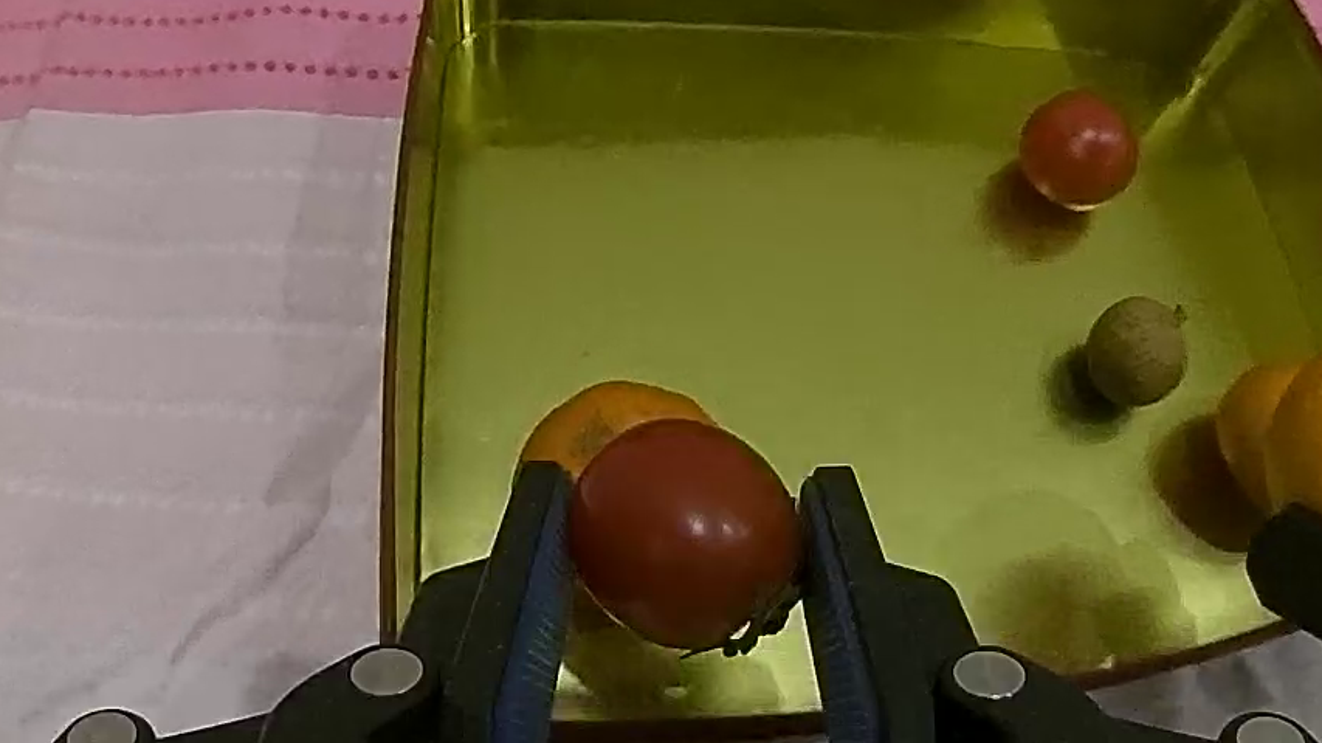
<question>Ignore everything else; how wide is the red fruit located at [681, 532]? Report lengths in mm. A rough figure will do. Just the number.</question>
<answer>27</answer>
